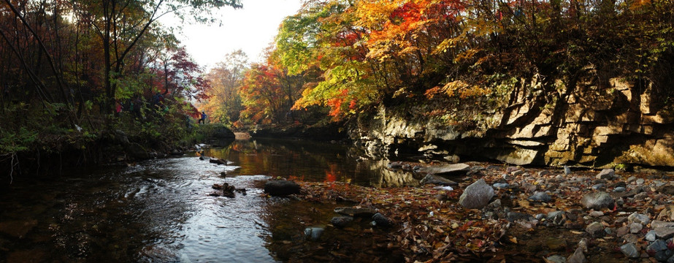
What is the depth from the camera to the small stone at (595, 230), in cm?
396.6
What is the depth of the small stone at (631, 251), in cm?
334.0
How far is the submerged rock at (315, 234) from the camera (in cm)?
430.5
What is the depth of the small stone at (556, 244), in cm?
381.8
